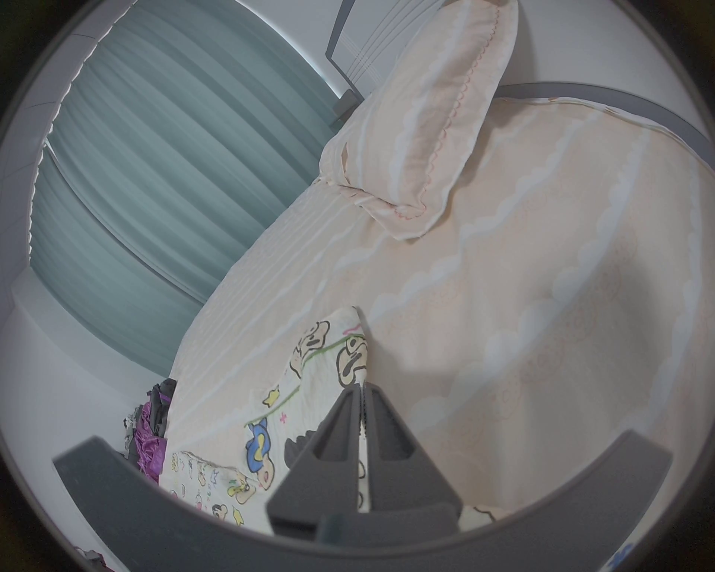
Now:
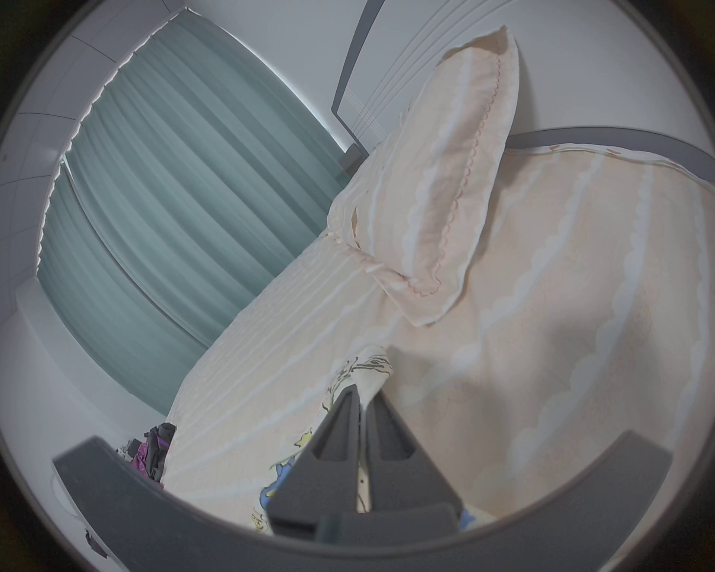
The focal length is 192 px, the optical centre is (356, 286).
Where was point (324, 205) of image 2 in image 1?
[317, 153]
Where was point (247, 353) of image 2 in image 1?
[241, 297]
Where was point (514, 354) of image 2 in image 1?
[493, 262]
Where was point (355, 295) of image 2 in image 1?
[343, 226]
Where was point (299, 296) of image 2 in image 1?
[290, 238]
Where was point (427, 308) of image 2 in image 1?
[410, 226]
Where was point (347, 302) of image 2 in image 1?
[336, 233]
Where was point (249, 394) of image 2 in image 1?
[242, 331]
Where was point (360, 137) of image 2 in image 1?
[356, 82]
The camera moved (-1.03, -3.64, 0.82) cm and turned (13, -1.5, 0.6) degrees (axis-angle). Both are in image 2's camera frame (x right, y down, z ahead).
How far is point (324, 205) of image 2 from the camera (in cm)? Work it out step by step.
In image 1: (317, 153)
Lens distortion: too large to triangulate
Depth ≈ 124.6 cm
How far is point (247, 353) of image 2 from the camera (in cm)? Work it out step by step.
In image 1: (241, 297)
Lens distortion: too large to triangulate
Depth ≈ 43.4 cm
